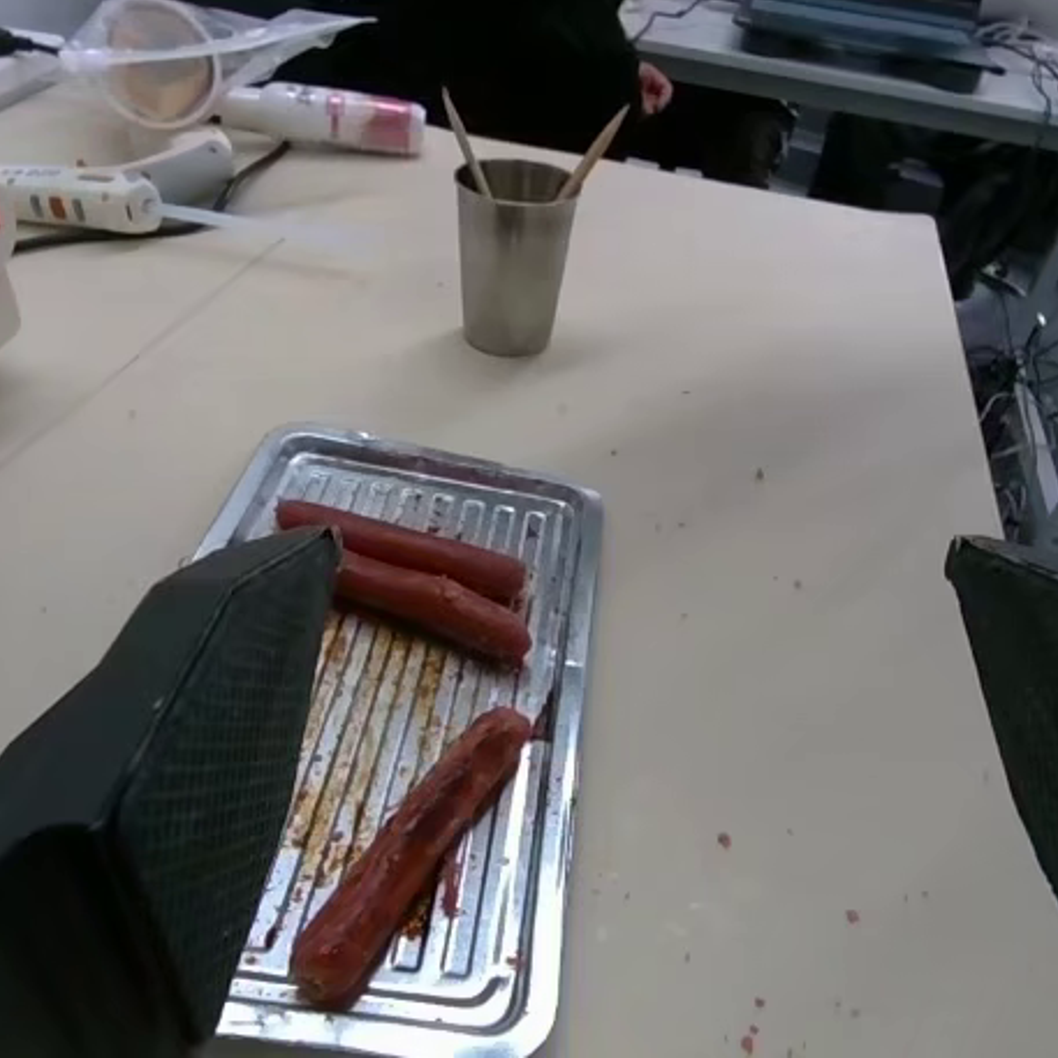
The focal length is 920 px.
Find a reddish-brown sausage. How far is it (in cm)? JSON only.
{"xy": [339, 948], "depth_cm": 21.4}
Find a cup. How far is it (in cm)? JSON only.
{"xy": [515, 237], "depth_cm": 41.9}
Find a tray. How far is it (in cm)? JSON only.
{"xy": [468, 978], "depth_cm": 21.8}
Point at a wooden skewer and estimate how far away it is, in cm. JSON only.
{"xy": [570, 188], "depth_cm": 42.5}
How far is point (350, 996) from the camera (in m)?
0.211
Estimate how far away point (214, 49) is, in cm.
53.8
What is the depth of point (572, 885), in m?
0.242
